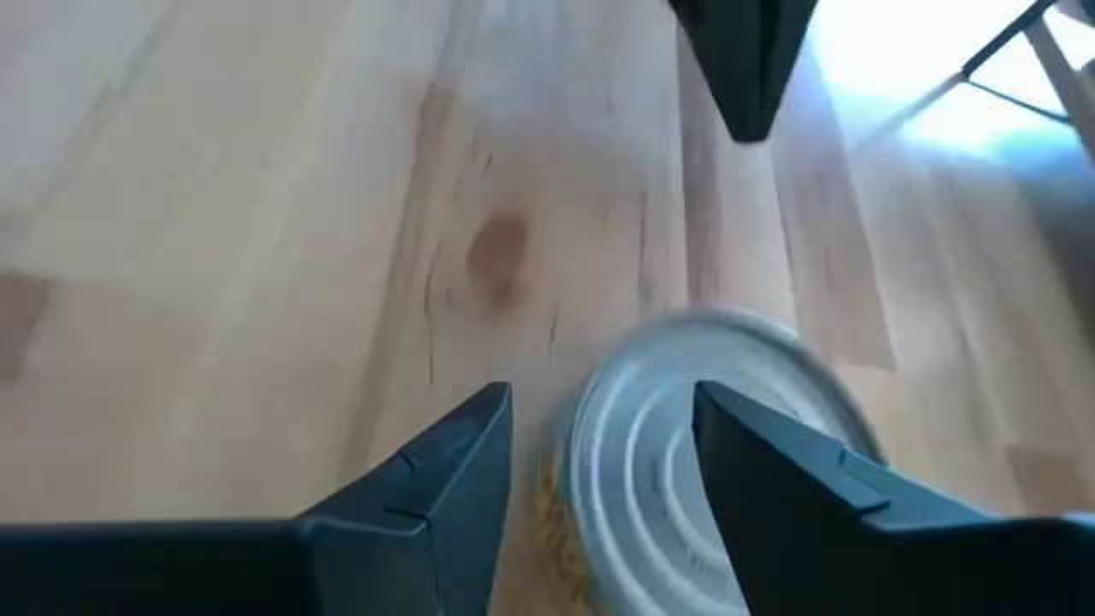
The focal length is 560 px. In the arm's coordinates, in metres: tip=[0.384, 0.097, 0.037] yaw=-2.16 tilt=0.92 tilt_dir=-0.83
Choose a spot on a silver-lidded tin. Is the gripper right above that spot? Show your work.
Silver-lidded tin: pixel (625, 522)
Going straight down, the gripper lands at: (547, 456)
Gap right in the image ≈ 0.021 m
Gap up in the image ≈ -0.015 m
Image right, in the arm's axes = (cos(yaw), sin(yaw)) = (cos(-2.16), sin(-2.16)) = (-0.556, -0.831)
Image up, in the arm's axes = (-sin(yaw), cos(yaw)) = (0.831, -0.556)
Move = gap right × image right + gap up × image up = 0.021 × (-0.556, -0.831) + (-0.015) × (0.831, -0.556) = (-0.024, -0.009) m
Goal = tip + move = (0.384, 0.097) + (-0.024, -0.009) = (0.360, 0.088) m
Length of the move = √((-0.024)² + (-0.009)²) = 0.026 m
Lined up (within 0.02 m)? 0.026 ≥ 0.02, so no
